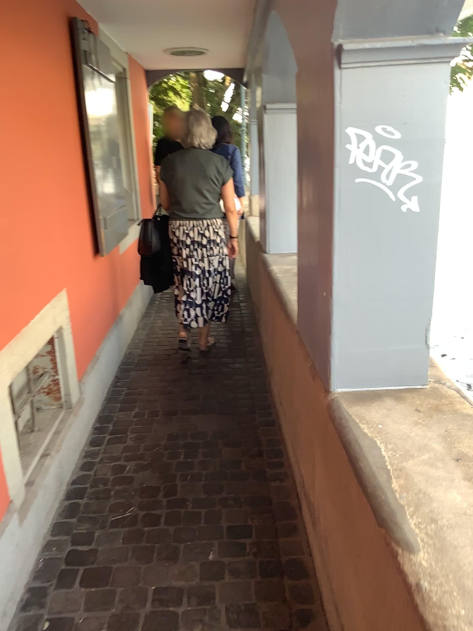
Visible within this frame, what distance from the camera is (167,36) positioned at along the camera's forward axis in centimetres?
378

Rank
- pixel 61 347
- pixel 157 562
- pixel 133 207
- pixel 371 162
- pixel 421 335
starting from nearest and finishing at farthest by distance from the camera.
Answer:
pixel 371 162
pixel 421 335
pixel 157 562
pixel 61 347
pixel 133 207

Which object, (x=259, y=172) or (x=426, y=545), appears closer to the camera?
(x=426, y=545)

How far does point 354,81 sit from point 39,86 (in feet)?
4.72

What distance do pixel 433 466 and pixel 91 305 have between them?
87.9 inches

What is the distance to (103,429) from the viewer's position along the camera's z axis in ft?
9.14

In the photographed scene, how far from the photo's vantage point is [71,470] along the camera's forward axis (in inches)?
94.5

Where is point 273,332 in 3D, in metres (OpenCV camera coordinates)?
(0.20, 0.13, 2.83)

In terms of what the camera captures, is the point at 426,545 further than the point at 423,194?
No

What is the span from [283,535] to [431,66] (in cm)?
165

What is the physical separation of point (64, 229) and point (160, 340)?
1636mm

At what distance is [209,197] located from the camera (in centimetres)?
338

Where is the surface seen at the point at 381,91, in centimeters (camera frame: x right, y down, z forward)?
(37, -54, 132)

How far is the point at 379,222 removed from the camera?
4.57 feet

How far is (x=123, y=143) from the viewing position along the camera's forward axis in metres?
4.57

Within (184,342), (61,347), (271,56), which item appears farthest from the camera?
(184,342)

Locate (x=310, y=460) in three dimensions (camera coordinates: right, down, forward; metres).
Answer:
(0.25, 0.52, 1.78)

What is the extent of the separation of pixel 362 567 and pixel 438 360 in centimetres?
73

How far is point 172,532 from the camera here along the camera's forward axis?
6.63 ft

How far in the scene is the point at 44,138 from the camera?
222cm

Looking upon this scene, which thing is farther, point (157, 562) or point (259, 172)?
point (259, 172)

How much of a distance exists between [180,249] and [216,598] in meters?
2.24

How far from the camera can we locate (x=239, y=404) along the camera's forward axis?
9.92 feet
